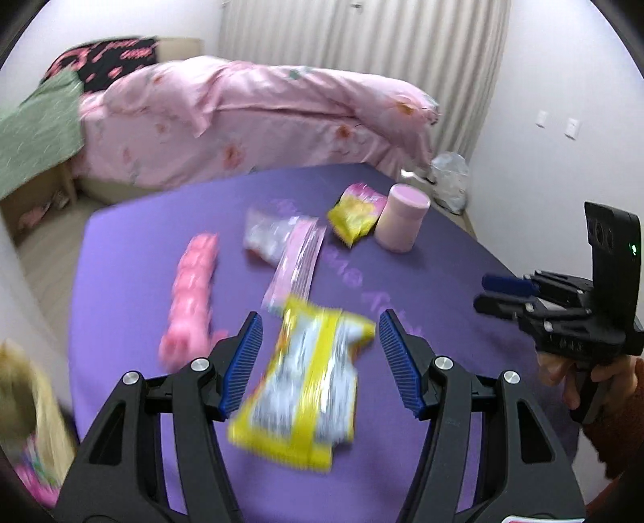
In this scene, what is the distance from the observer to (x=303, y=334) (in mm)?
174

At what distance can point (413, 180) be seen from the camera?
2.07 meters

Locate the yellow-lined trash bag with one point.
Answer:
[24, 406]

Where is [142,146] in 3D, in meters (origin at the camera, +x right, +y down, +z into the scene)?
(-0.662, -0.418, 0.687)

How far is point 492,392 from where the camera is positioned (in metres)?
0.06

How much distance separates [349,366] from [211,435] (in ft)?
0.39

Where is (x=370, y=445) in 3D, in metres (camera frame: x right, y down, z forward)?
(0.034, 0.126, 0.128)

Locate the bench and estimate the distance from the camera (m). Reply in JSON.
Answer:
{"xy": [403, 463], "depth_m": 0.117}

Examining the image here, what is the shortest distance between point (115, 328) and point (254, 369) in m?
0.13

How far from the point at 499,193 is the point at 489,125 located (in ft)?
2.49

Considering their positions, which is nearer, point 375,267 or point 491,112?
point 375,267

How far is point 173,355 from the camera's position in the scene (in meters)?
0.12

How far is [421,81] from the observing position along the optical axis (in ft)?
5.28

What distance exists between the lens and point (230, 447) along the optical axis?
0.11m

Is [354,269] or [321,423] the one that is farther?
[354,269]

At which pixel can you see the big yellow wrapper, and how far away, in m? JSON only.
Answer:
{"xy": [306, 386], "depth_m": 0.138}

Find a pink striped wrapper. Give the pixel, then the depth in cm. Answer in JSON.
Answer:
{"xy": [298, 262], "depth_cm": 22.6}

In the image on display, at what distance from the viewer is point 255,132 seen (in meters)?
0.56

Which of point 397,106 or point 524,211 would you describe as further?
point 524,211

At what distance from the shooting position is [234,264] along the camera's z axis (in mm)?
231

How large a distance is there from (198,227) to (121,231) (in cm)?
10.8

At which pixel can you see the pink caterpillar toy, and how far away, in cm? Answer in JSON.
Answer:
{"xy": [193, 298], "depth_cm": 16.8}

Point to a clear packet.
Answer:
(266,237)
